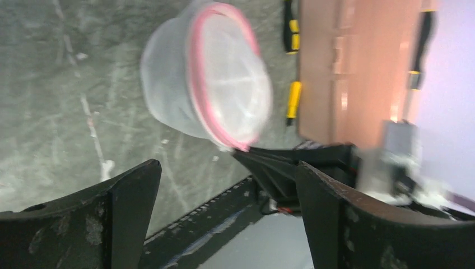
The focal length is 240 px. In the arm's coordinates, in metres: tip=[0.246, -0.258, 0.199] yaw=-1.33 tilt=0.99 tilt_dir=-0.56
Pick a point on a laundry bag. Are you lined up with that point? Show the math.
Laundry bag: pixel (206, 84)
Where the gripper would land if it went straight down: (107, 119)
Gap right in the picture ≈ 0.045 m
Gap up in the picture ≈ 0.044 m
Picture right, in the arm's axes = (cos(yaw), sin(yaw)) = (cos(-1.33), sin(-1.33)) = (0.238, -0.971)
Picture up, in the arm's axes = (-sin(yaw), cos(yaw)) = (0.971, 0.238)
Move = gap right · picture right + gap up · picture up = 0.045 · (0.238, -0.971) + 0.044 · (0.971, 0.238) = (0.053, -0.033) m
Goal = tip + move = (0.246, -0.258) + (0.053, -0.033) = (0.299, -0.291) m
Distance to move = √(0.053² + (-0.033)²) = 0.062 m
Lined up (within 0.02 m)? 0.062 ≥ 0.02, so no
